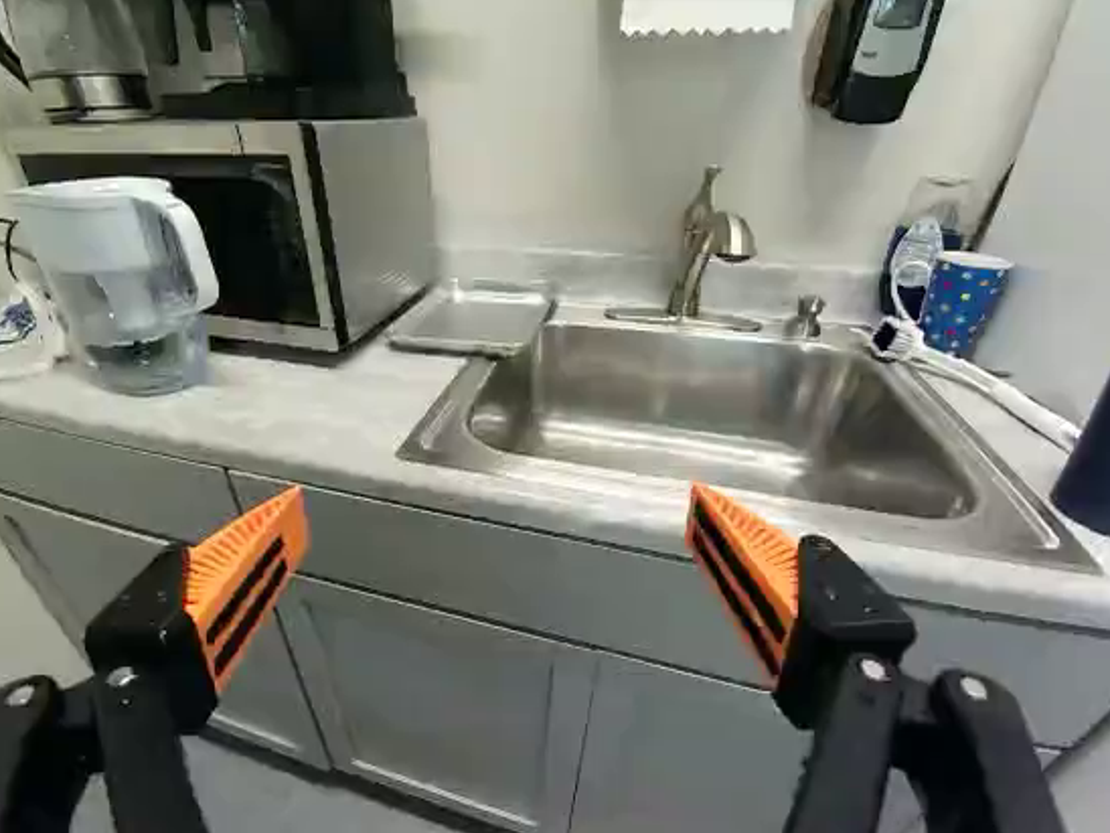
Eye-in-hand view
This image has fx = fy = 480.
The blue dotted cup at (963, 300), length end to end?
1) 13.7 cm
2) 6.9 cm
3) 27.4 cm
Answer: 1)
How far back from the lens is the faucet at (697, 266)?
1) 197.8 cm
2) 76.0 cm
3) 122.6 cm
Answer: 2)
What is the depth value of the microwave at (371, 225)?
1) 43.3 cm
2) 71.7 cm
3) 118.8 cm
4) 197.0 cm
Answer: 2)
